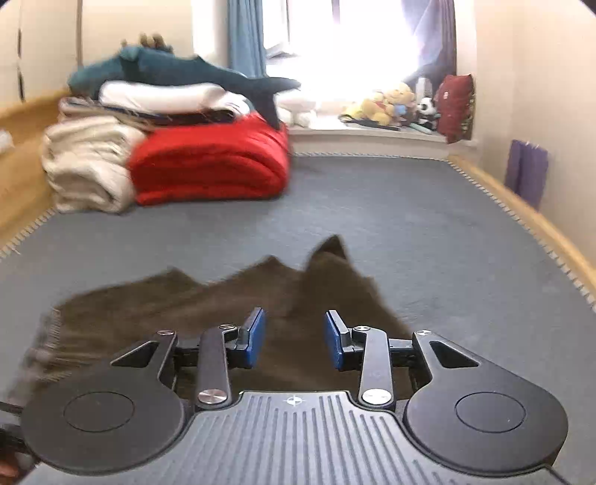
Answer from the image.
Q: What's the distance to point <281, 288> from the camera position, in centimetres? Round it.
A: 53 cm
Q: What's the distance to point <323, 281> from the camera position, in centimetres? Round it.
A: 50 cm
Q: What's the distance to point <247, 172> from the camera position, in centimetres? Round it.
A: 86 cm
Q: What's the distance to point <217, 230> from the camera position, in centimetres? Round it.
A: 76 cm
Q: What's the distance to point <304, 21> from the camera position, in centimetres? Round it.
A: 170 cm
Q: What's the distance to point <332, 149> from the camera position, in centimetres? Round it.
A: 141 cm
